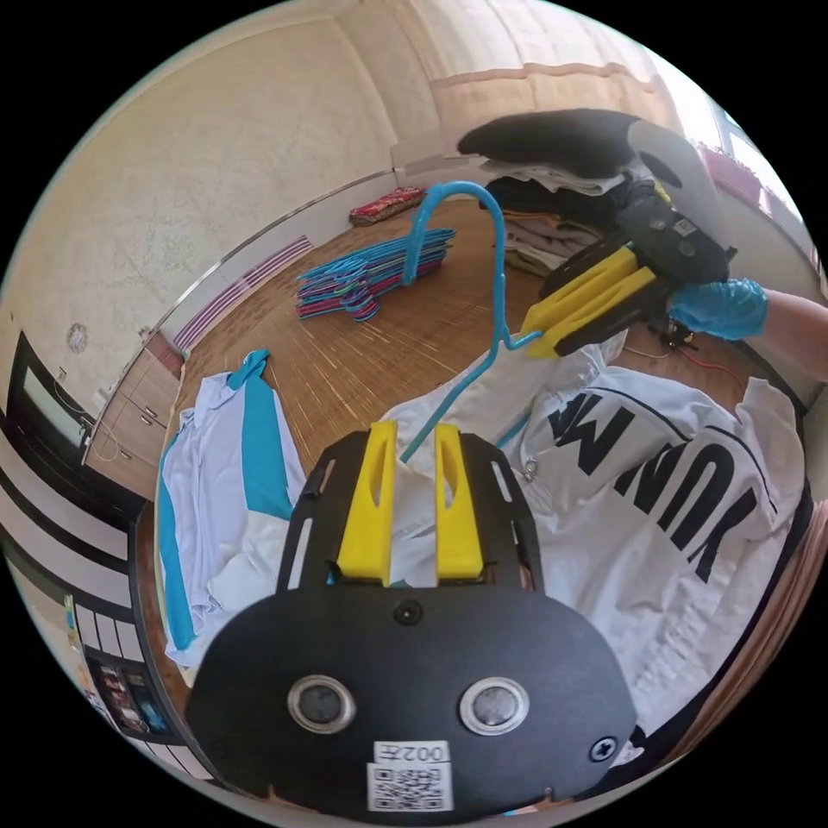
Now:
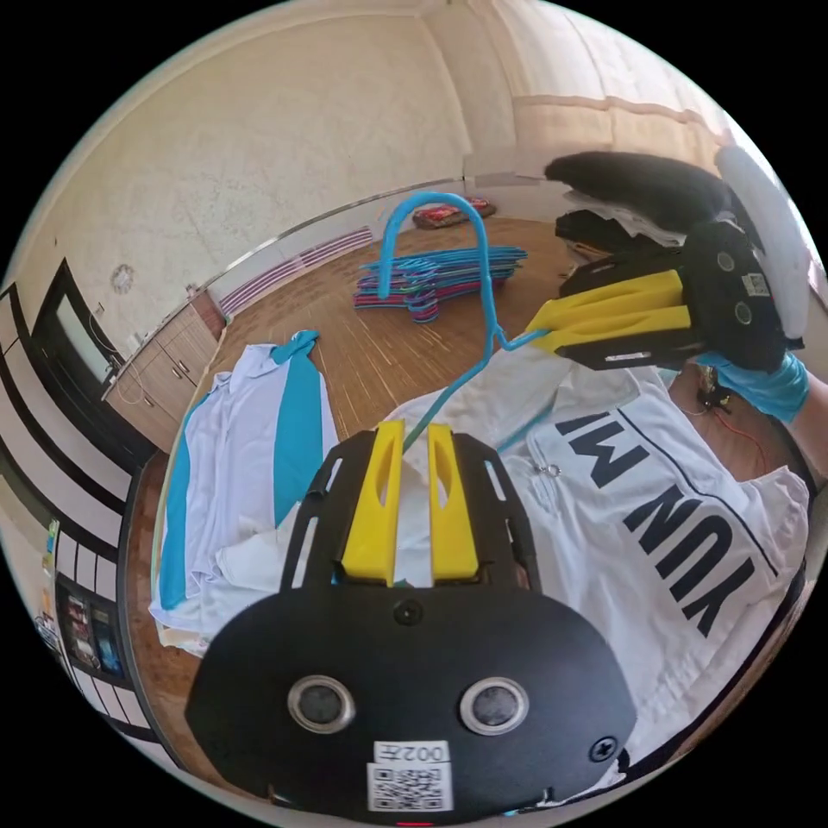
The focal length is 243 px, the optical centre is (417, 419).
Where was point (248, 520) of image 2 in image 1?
[228, 546]
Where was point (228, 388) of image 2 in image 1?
[194, 424]
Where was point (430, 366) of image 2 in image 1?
[373, 362]
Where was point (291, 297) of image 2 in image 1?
[241, 321]
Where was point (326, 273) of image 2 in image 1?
[271, 290]
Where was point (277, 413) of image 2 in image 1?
[240, 438]
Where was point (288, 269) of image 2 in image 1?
[234, 293]
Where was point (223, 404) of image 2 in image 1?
[192, 441]
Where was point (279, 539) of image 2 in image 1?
[256, 557]
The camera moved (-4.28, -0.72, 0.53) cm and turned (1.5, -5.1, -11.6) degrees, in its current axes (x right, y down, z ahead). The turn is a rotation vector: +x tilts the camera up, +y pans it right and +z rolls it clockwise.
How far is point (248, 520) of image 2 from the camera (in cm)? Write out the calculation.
In image 1: (228, 546)
Lens distortion: too large to triangulate
Depth by eye ~ 25.9 cm
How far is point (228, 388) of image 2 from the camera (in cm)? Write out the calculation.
In image 1: (194, 424)
Lens distortion: too large to triangulate
Depth by eye ~ 59.2 cm
